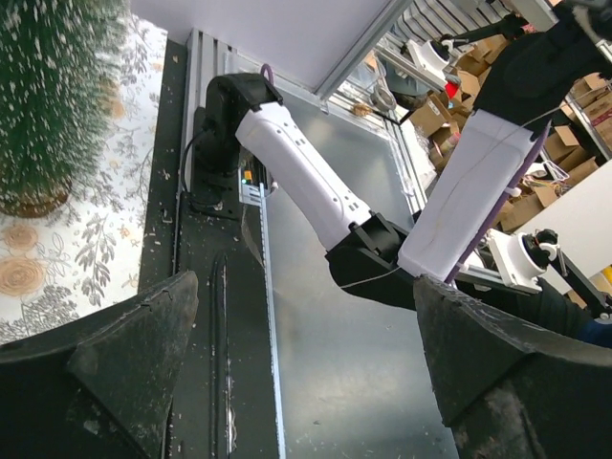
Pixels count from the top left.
<question>Checking alignment with the tree: does the arm go left or right?</question>
<answer>left</answer>
<question>How far forward must the end effector still travel before its fingertips come level with the tree?</question>
<answer>11.1 cm</answer>
